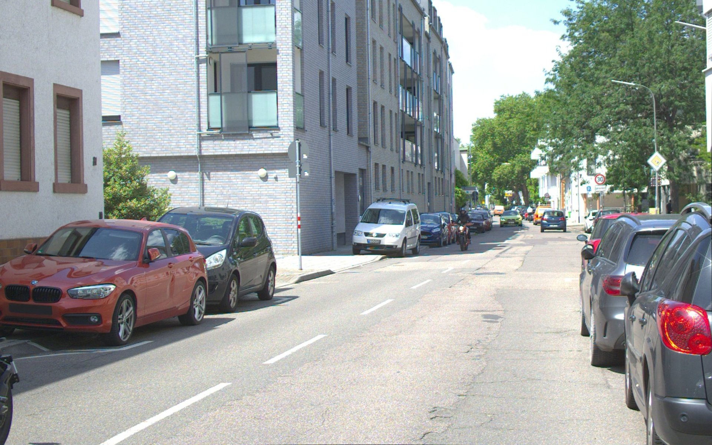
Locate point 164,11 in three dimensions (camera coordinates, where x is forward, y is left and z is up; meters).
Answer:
(41.20, 6.13, 6.66)

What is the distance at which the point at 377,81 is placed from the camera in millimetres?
56883

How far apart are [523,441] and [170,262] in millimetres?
8955

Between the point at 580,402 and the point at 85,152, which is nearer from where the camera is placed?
the point at 580,402

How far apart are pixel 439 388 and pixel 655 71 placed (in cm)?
6821

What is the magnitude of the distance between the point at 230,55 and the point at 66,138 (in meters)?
21.1

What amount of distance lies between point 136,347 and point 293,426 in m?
6.22

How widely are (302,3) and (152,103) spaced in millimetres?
5866

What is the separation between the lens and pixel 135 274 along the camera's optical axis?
15.1m

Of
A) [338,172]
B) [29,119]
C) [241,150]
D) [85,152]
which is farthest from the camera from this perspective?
[338,172]

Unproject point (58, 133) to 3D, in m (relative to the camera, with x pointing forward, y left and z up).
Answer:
(21.40, 4.96, 1.41)

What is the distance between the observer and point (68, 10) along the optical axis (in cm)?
2183

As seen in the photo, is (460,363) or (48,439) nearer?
(48,439)

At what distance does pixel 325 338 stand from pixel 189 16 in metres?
28.1

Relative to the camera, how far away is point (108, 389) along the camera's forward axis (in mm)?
10558

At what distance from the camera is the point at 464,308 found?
18.7 m

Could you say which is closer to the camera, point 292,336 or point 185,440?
point 185,440

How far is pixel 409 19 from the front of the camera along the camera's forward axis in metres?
67.8

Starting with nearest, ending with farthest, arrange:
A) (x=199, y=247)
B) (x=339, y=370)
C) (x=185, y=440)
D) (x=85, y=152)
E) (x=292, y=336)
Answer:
(x=185, y=440), (x=339, y=370), (x=292, y=336), (x=199, y=247), (x=85, y=152)

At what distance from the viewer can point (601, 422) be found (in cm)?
871

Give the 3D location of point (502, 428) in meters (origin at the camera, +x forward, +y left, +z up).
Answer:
(8.47, -0.99, -1.39)

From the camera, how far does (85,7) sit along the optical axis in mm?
22456

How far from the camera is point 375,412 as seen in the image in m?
8.86
